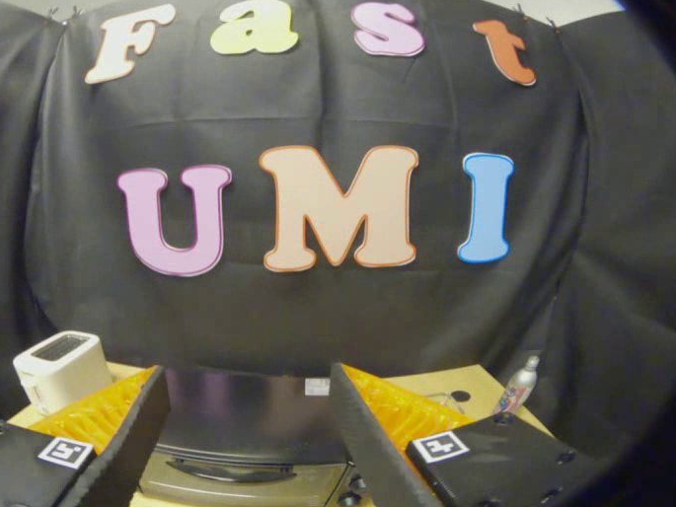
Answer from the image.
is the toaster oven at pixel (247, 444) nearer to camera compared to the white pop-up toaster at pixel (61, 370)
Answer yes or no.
Yes.
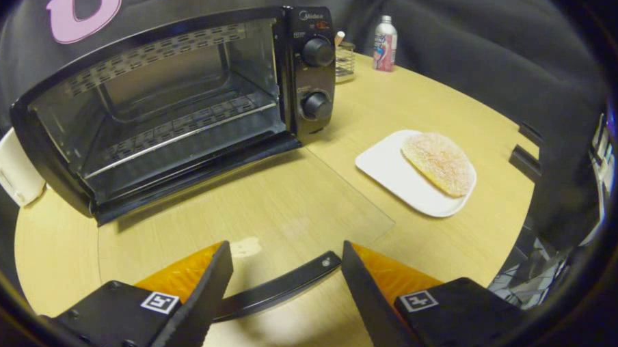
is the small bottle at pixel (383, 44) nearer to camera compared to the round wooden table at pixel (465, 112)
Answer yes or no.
No.
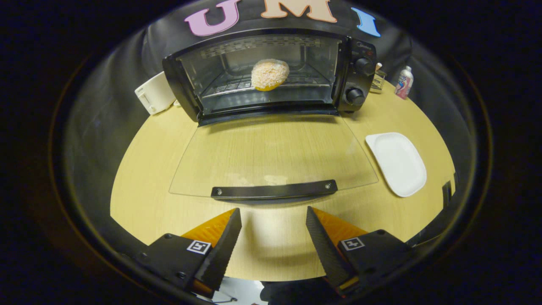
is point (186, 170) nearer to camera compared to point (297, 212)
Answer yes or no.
No.
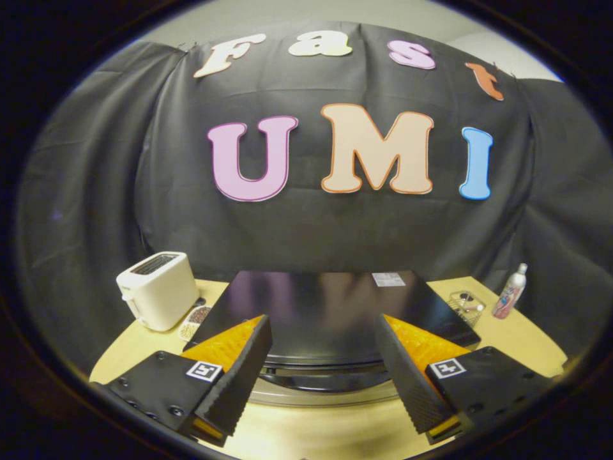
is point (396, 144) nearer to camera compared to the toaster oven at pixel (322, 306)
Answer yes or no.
No.
